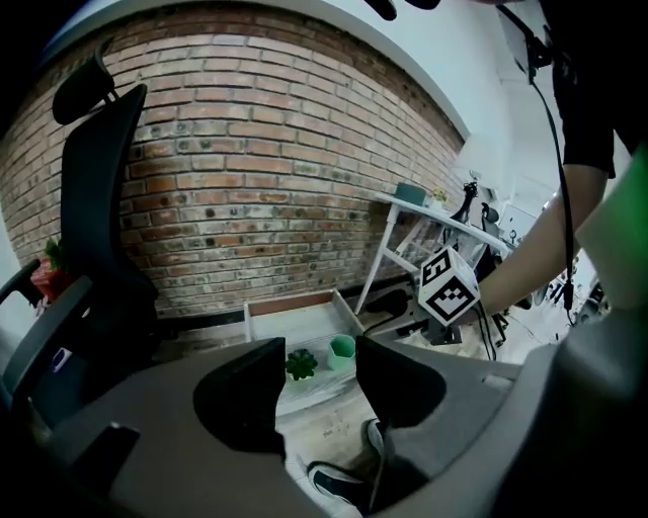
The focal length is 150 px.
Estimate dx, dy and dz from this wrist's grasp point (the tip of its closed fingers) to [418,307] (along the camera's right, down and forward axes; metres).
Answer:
(0.140, 0.018, 0.100)

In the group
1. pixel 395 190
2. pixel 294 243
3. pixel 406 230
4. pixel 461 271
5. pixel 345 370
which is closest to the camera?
pixel 461 271

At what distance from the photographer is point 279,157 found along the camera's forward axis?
1.615 feet

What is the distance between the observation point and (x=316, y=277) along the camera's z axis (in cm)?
89.2

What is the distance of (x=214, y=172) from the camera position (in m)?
0.416

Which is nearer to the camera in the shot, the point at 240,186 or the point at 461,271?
the point at 461,271

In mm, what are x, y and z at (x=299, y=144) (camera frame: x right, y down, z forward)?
(-88, -439, 491)

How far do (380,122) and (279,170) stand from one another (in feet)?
1.766

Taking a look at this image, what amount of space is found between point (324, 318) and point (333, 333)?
0.220ft

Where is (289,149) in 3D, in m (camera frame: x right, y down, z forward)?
(-0.124, -0.414, 0.487)

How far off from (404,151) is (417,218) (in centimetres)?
53.5

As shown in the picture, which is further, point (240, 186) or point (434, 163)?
point (434, 163)

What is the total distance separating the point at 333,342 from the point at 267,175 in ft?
1.936

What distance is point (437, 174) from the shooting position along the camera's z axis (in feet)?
3.008

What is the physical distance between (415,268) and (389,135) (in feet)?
2.205

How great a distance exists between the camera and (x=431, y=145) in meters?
0.750

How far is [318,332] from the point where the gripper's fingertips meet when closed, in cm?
39.5

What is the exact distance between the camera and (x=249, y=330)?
0.365 metres

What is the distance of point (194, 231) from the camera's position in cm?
47.7

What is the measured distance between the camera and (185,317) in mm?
608

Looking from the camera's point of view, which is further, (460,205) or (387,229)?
(460,205)

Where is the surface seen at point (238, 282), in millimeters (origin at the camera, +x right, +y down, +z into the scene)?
(-402, 104, 676)

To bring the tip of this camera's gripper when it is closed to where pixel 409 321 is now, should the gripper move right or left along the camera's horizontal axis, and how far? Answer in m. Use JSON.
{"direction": "right", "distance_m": 0.125}

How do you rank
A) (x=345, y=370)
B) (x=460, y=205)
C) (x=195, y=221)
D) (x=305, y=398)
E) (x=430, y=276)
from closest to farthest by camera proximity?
(x=430, y=276), (x=305, y=398), (x=345, y=370), (x=195, y=221), (x=460, y=205)

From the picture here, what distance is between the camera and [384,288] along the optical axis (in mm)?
1330

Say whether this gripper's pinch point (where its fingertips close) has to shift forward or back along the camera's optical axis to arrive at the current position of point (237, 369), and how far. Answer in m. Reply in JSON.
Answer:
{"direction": "back", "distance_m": 0.059}

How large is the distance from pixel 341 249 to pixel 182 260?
772mm
